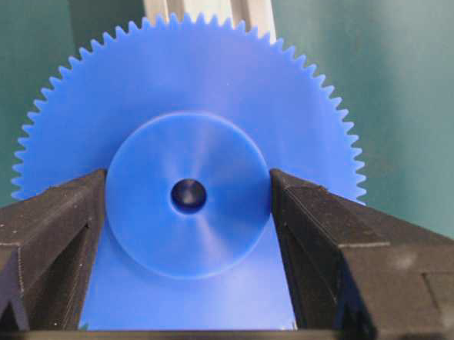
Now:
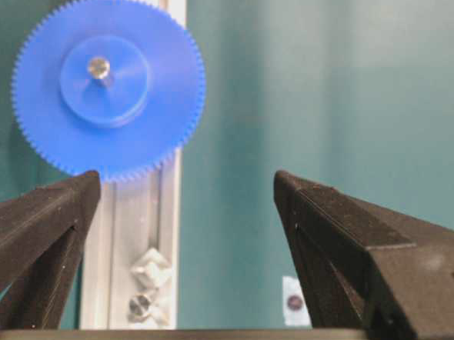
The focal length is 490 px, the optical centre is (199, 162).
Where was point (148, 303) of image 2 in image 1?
out of view
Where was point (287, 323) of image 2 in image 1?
out of view
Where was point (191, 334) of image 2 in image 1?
on the gripper
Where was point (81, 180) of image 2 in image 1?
on the gripper
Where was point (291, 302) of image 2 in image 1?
out of view
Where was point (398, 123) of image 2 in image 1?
out of view
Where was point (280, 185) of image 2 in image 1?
on the gripper
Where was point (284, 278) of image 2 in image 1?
out of view
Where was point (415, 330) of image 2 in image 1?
on the gripper
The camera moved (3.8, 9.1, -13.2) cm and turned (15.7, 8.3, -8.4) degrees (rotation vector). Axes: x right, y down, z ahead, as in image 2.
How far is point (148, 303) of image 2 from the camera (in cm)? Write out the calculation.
Match in image 1: out of view, so can't triangulate
Depth by eye: about 30.8 cm
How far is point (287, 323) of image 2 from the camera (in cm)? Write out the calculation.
Match in image 1: out of view, so can't triangulate
Depth by eye: about 34.0 cm
